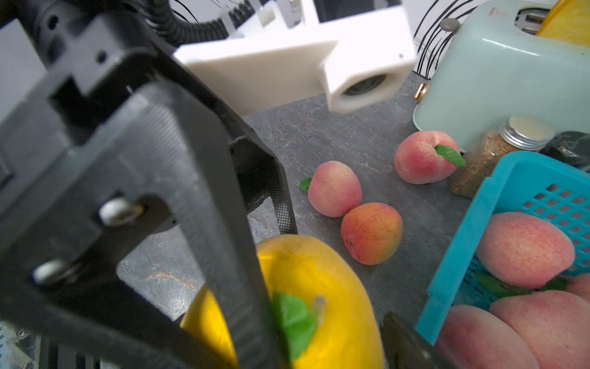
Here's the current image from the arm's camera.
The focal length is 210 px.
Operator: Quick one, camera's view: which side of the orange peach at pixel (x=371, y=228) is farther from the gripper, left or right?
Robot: right
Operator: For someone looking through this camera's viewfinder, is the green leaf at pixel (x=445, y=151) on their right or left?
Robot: right
